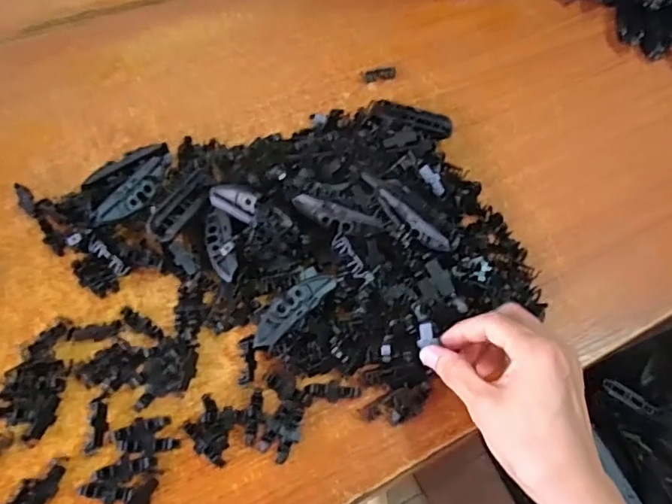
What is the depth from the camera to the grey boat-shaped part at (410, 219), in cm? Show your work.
Opposite edges: (378, 191), (450, 250)
Real size across the view ~ 6.8 cm
Size in the image = sqrt((450 - 378)**2 + (250 - 191)**2) = 93 px
Focal length ~ 540 px
Depth = focal length * real size / size in the image = 540 * 6.8 / 93 = 39.5 cm
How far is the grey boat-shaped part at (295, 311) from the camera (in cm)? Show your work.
Opposite edges: (253, 346), (332, 275)
Real size across the view ~ 7.1 cm
Size in the image = sqrt((332 - 253)**2 + (346 - 275)**2) = 106 px
Depth = focal length * real size / size in the image = 540 * 7.1 / 106 = 36.2 cm
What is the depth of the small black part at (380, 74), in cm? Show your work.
Opposite edges: (361, 77), (396, 71)
Real size across the view ~ 3.4 cm
Size in the image = sqrt((396 - 361)**2 + (77 - 71)**2) = 36 px
Depth = focal length * real size / size in the image = 540 * 3.4 / 36 = 51.0 cm
